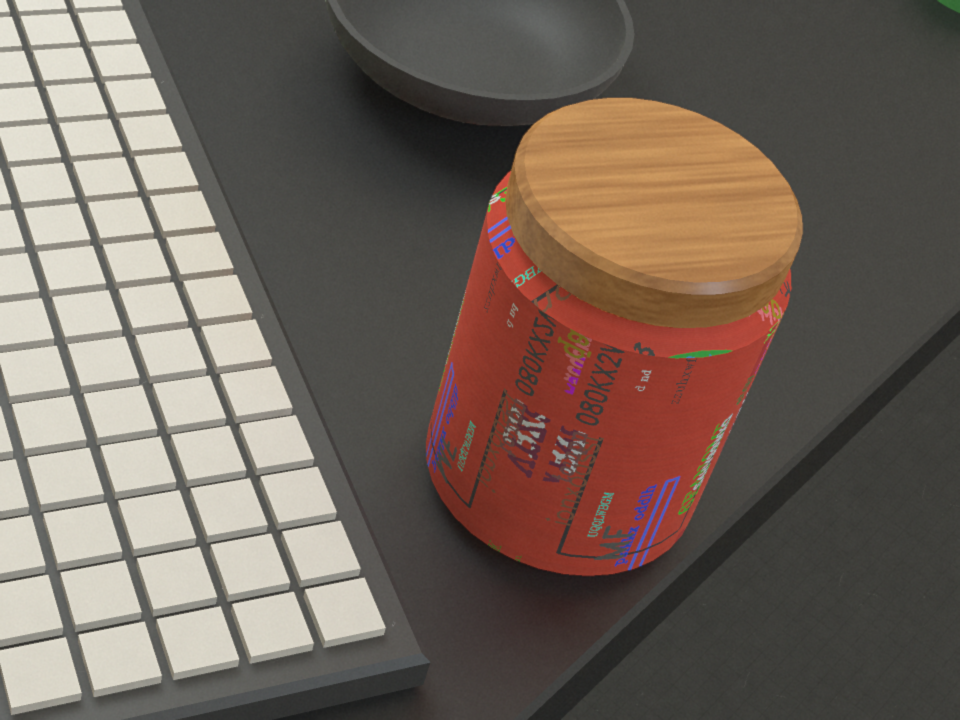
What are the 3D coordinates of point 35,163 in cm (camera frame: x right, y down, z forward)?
(-13.6, -6.0, 52.8)

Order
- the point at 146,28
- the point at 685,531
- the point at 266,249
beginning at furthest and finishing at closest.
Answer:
the point at 146,28, the point at 266,249, the point at 685,531

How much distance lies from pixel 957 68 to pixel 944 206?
9.7 centimetres

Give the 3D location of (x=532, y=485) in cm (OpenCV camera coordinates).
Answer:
(1.4, 3.3, 44.8)

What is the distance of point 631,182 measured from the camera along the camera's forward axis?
422mm

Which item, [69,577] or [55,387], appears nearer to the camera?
[69,577]

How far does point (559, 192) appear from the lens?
41.4 centimetres

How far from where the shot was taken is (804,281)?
1.929 ft

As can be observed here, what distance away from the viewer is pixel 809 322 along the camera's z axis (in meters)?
0.573

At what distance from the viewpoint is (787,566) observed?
1744 millimetres

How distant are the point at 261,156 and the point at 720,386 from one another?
0.699 feet

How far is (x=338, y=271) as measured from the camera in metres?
0.544

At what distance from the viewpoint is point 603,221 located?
0.409 m

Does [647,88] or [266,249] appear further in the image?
[647,88]

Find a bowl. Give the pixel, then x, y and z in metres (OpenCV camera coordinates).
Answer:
(487,53), at (0.003, -0.113, 0.637)

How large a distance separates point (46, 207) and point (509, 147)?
171 millimetres

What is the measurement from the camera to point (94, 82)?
22.16 inches

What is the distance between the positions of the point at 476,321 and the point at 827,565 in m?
1.381
